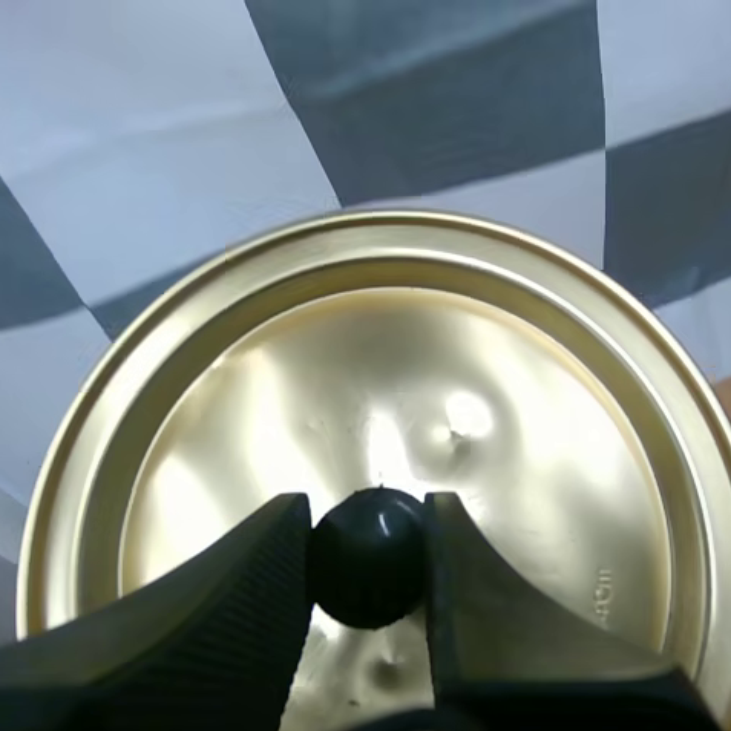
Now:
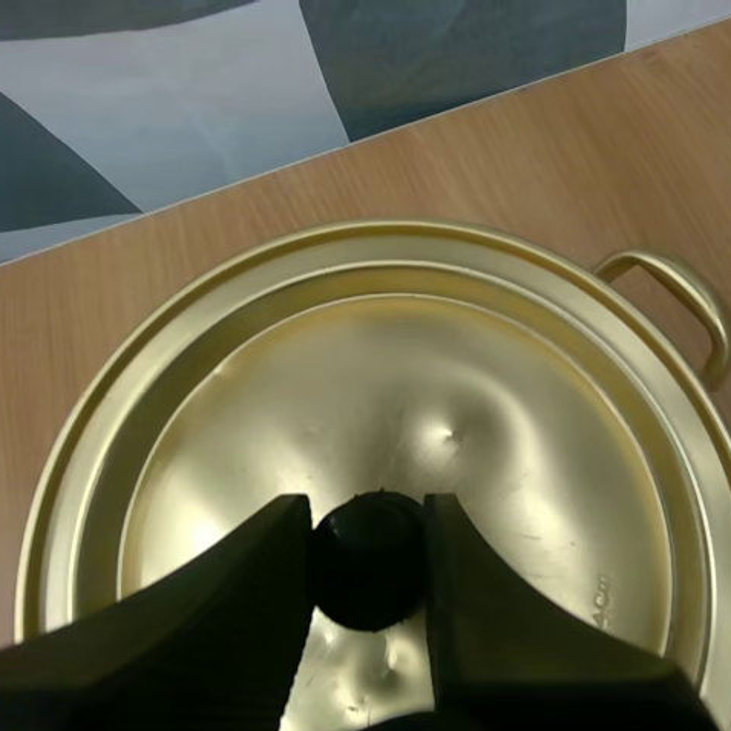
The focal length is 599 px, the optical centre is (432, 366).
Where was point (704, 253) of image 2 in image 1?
hidden
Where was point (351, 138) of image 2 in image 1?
hidden
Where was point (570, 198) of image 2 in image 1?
hidden
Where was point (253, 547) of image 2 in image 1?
on the gripper
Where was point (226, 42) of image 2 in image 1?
hidden
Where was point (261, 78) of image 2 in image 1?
hidden
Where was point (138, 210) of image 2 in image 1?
hidden
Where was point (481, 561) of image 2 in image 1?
on the gripper
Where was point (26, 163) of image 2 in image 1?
hidden
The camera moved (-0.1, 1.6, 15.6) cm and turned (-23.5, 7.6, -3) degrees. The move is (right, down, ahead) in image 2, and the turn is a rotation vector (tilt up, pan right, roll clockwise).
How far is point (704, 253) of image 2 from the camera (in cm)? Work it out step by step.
Same point in image 1: hidden, so can't triangulate
Depth by eye ≈ 27.5 cm
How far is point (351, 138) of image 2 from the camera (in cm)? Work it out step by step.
Same point in image 1: hidden, so can't triangulate
Depth by eye ≈ 33.1 cm
